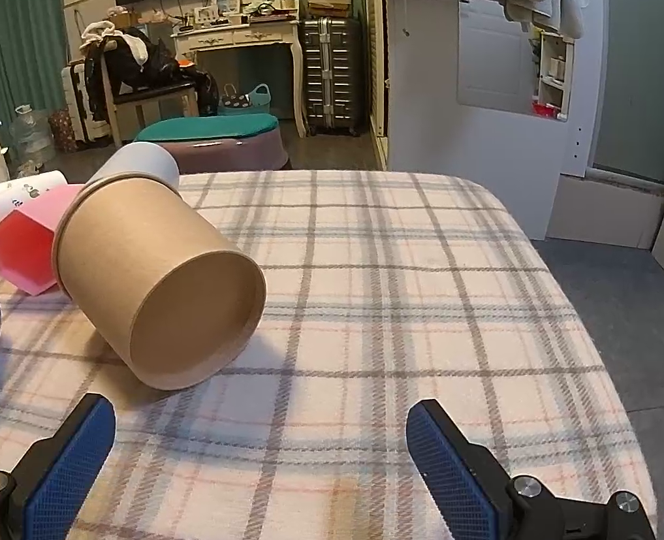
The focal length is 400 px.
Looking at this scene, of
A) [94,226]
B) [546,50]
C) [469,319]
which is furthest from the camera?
[546,50]

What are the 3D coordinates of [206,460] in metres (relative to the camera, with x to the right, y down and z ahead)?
(-0.049, 0.078, 0.146)

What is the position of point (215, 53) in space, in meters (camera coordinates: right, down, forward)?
(-0.657, -1.331, 2.130)

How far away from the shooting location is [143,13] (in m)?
2.173

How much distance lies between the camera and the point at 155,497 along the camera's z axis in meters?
0.128

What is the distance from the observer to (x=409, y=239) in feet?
0.974

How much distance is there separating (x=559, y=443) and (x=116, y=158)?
34.4cm

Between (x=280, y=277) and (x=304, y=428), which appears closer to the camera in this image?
(x=304, y=428)

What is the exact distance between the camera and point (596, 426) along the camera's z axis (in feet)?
0.514

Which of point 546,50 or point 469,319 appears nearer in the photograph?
point 469,319

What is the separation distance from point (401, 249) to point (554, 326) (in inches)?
4.75

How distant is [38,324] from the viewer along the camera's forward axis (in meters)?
0.209

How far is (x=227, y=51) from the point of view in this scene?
212.3 centimetres

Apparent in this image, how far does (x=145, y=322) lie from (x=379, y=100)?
6.725 ft

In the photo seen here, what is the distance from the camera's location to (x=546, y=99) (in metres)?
2.468

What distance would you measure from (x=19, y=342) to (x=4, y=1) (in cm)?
389.2

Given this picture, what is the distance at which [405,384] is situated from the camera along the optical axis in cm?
18.4

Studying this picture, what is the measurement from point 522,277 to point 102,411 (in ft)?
0.845

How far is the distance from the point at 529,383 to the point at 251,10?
2453mm

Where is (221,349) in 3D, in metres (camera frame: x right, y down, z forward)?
(-0.053, 0.039, 0.187)

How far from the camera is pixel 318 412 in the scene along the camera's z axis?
171 millimetres

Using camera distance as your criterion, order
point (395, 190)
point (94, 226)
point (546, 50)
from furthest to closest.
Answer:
point (546, 50), point (395, 190), point (94, 226)

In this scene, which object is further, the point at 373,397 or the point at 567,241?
the point at 567,241
